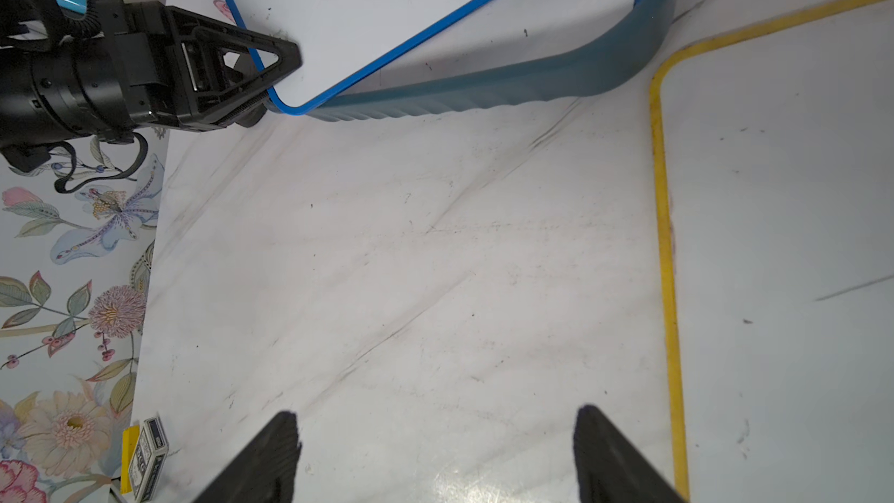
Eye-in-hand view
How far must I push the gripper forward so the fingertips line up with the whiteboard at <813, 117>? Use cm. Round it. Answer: 12 cm
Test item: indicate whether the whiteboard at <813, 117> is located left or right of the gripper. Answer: right
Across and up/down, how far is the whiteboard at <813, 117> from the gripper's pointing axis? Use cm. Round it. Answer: right 18 cm; up 6 cm
